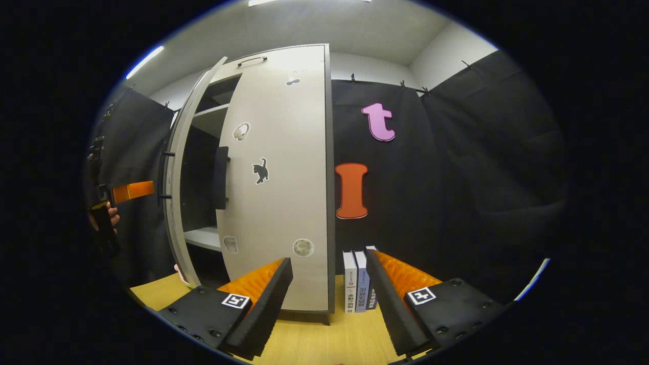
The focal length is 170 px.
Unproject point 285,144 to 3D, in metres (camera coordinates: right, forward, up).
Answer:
(-0.082, 0.331, 0.092)

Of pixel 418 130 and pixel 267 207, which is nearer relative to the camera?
pixel 267 207

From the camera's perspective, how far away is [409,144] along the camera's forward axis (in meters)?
0.835

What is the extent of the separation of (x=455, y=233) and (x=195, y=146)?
1349 millimetres

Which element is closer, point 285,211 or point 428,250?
point 285,211

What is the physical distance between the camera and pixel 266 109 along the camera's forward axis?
0.342 meters

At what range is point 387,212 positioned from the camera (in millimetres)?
803

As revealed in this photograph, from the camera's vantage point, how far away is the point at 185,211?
1.389 ft

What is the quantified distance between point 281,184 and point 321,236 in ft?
0.479

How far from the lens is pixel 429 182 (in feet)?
2.650

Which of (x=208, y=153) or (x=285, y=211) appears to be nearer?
(x=285, y=211)

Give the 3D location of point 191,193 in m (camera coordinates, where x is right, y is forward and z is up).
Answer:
(-0.507, 0.465, -0.043)

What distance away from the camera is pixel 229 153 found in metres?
0.330

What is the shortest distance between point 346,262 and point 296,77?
2.058 feet

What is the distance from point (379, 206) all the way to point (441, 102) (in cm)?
88.4

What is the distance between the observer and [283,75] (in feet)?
1.166

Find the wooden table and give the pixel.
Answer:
[323,341]

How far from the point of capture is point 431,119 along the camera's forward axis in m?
0.843
